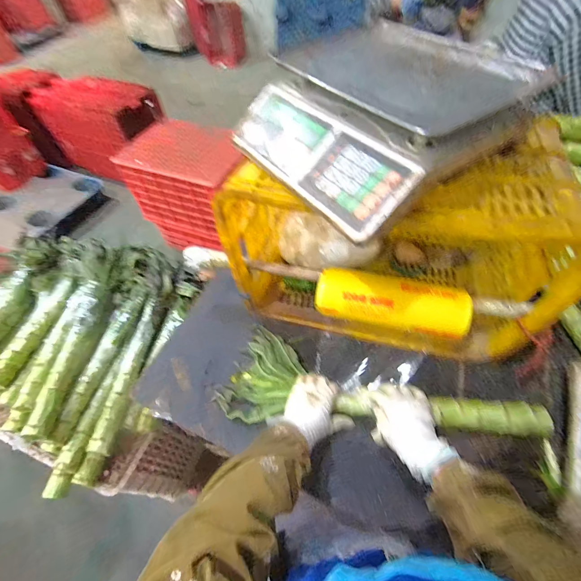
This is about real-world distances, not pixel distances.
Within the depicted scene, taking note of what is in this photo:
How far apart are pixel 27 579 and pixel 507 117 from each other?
6.283 feet

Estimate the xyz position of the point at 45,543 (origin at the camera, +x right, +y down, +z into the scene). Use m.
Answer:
(-0.940, 0.972, 1.167)

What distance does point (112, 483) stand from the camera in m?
0.720

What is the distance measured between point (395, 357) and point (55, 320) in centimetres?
93.9

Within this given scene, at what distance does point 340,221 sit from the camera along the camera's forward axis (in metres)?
0.371

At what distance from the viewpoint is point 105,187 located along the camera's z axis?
7.343 feet

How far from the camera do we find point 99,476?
2.331ft

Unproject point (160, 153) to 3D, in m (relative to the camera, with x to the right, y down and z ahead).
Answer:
(-0.657, -0.691, 1.538)

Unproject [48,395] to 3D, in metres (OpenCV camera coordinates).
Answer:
(-0.546, 0.236, 0.686)

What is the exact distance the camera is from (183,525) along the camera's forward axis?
307 mm

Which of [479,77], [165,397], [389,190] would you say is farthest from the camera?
[165,397]

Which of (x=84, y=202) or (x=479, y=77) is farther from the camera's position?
(x=84, y=202)

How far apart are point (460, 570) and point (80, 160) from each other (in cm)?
271.4

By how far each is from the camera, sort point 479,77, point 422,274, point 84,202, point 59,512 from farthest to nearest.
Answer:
point 84,202 → point 59,512 → point 422,274 → point 479,77

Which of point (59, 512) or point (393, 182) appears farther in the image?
point (59, 512)

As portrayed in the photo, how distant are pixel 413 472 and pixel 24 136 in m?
2.823

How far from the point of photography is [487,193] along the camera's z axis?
431mm

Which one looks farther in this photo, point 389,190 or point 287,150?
point 287,150

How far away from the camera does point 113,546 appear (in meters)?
1.179

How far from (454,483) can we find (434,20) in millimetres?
1704

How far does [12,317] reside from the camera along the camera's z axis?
920 millimetres

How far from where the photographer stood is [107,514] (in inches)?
48.36

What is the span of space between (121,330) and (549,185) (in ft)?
3.210
